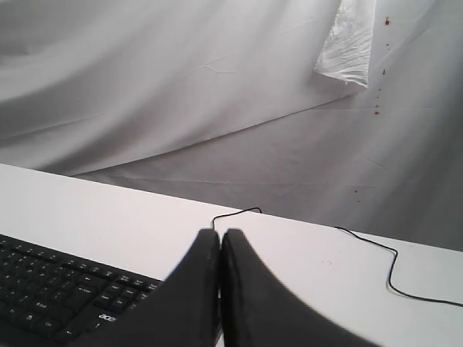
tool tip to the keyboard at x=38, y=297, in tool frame Left: 19.3 centimeters, then down: 20.6 centimeters, then forward: 24.9 centimeters
